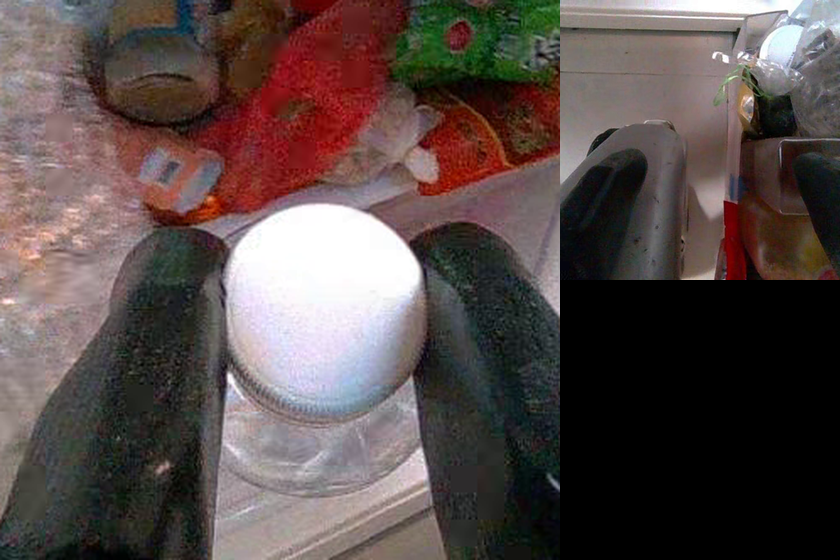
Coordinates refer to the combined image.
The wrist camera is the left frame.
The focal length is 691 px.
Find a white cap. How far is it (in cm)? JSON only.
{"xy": [322, 309], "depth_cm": 8.7}
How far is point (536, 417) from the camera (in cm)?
6.2
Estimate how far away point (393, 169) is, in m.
0.52
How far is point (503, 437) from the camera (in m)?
0.06
